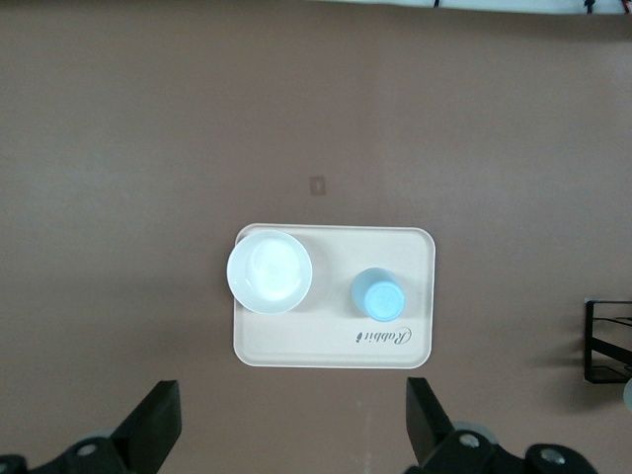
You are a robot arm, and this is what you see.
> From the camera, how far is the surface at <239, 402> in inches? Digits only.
23.5
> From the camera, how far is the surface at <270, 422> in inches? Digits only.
23.6
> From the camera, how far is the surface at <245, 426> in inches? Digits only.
23.6
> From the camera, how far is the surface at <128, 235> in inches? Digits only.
23.0
